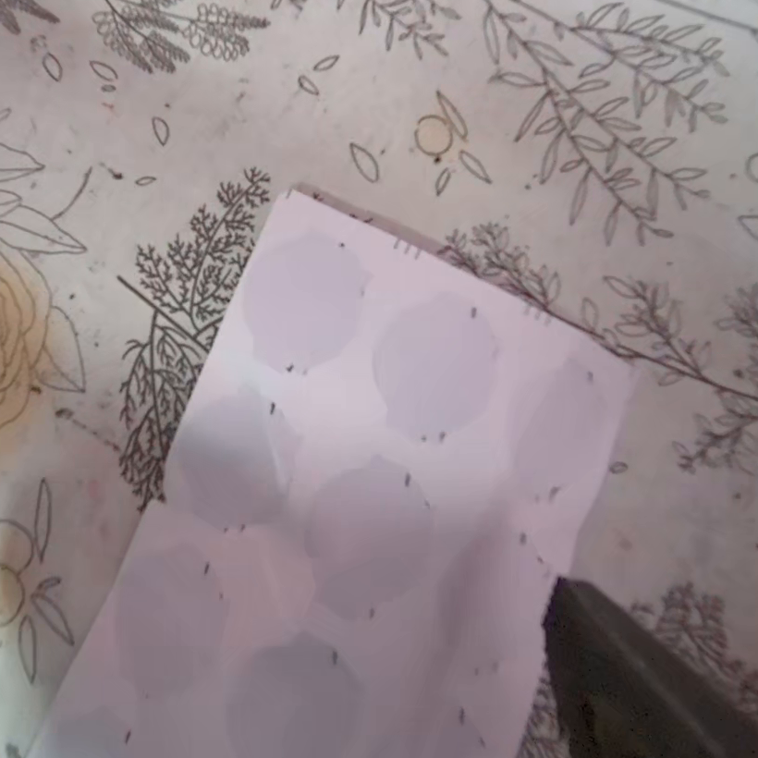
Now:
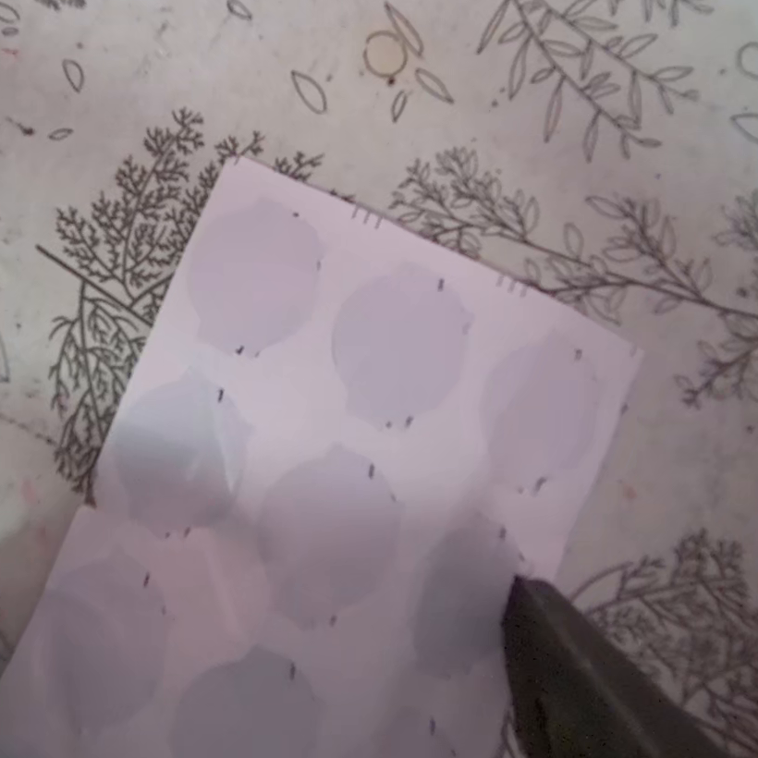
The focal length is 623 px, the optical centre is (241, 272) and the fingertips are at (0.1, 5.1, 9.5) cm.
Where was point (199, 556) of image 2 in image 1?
[253, 549]
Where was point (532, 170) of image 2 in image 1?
[557, 248]
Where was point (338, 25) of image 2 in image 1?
[394, 106]
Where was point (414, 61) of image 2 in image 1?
[459, 143]
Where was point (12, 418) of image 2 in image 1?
[85, 424]
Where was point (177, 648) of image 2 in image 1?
[233, 630]
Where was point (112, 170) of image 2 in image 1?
[187, 216]
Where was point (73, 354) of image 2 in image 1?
[142, 374]
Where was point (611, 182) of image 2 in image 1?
[626, 265]
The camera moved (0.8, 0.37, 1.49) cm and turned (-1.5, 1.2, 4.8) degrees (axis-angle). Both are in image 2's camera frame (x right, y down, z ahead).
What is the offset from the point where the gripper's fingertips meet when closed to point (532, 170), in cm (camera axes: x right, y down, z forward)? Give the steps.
Match in image 1: (557, 248)
Lens distortion: small, but non-square pixels can throw off triangulation
Depth by eye ≈ 10.5 cm
Right of the camera = (x - centre x) · depth / focal length = (532 - 241) · 10.5 / 623 = 4.9 cm
Down from the camera = (y - centre y) · depth / focal length = (170 - 272) · 10.5 / 623 = -1.7 cm
Offset = (right, down, depth) - fingertips = (4.9, -1.7, 10.5) - (0.1, 5.1, 9.5) = (4.8, -6.8, 1.0) cm
Between the fingers? no
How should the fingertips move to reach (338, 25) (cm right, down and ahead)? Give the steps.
Match in image 1: (394, 106)
Lens distortion: small
Corrected for the turn = (394, 106) rotated by (1.5, -1.2, -4.8) degrees = (366, 77)
Disparity in y = 77 - 25 = 52 px
Pixels from centre = 77 - 272 = -195 px
Depth = (focal length · move down - pixels from centre · move ahead) / disparity = (623 · 0.37 - (-195) · 1.49) / 52 = (230.51 - (-290.55)) / 52 = 521.06 / 52 = 10.0 cm
Right of the camera ≈ 1.6 cm
Down from the camera ≈ -3.7 cm
Offset = (right, down, depth) - fingertips = (1.6, -3.7, 10.0) - (0.1, 5.1, 9.5) = (1.5, -8.8, 0.5) cm
Between the fingers? no
